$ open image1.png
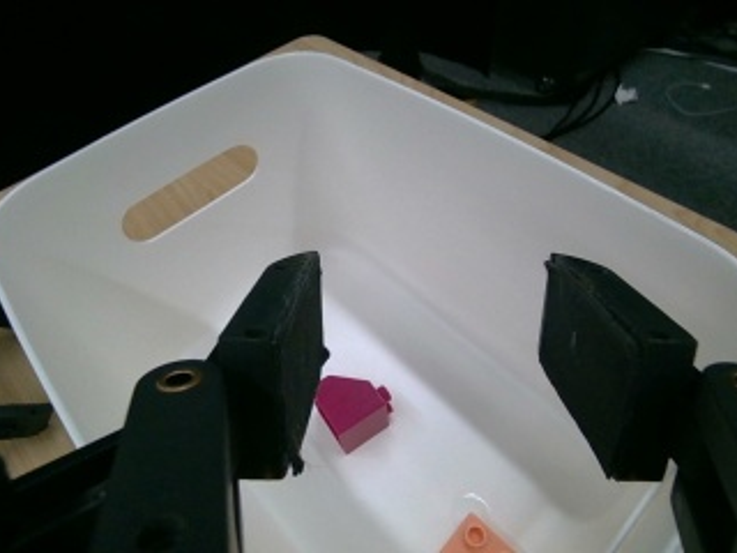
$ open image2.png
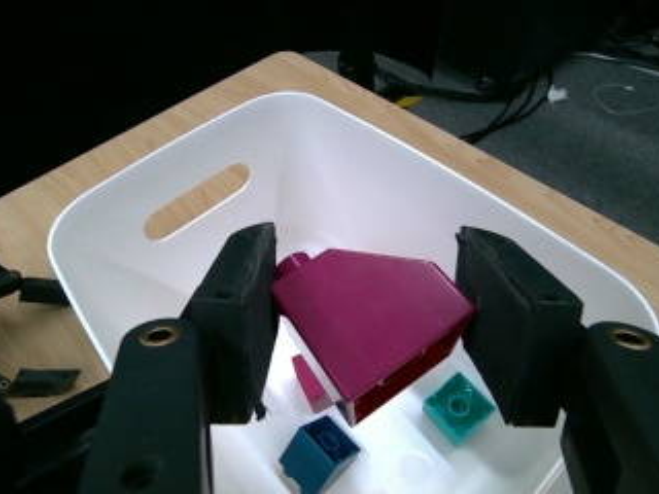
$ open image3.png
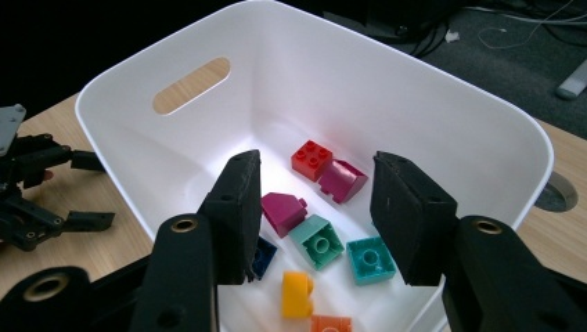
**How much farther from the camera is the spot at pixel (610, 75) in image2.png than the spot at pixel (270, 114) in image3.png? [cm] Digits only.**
127.4

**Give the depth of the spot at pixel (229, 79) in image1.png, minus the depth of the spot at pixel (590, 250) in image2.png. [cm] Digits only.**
-11.7

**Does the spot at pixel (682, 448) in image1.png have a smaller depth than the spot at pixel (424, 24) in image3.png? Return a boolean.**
True

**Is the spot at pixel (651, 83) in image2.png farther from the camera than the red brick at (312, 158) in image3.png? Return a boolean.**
True

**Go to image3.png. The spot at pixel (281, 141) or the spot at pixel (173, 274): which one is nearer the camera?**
spot at pixel (173, 274)

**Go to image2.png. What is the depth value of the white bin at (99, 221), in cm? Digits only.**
26.1

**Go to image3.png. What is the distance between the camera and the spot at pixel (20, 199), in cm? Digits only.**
26.8

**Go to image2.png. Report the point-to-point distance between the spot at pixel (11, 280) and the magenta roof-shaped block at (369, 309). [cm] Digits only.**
36.0

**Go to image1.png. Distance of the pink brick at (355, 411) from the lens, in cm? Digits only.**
25.7

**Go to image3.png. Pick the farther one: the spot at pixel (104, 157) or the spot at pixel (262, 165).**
spot at pixel (262, 165)

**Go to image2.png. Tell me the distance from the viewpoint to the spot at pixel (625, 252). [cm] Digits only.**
37.3

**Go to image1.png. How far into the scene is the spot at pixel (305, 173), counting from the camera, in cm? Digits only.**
31.6

